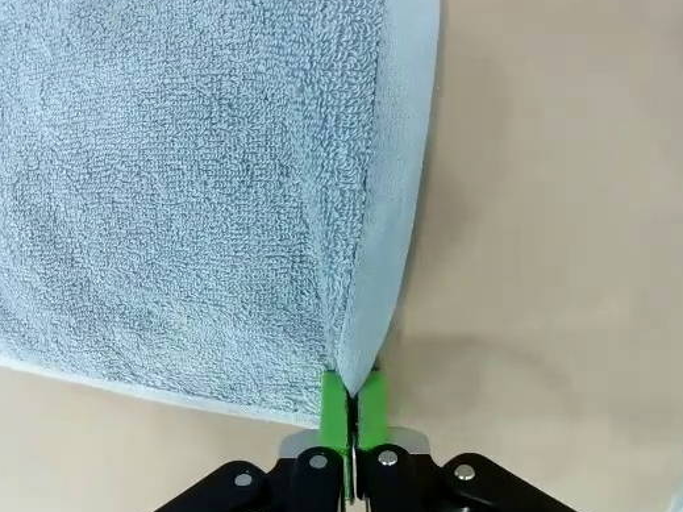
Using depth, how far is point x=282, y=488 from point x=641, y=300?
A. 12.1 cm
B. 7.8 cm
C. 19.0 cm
A. 12.1 cm
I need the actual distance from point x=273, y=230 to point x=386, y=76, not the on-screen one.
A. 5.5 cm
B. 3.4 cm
A. 5.5 cm
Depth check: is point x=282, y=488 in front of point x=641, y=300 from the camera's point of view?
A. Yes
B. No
A. Yes
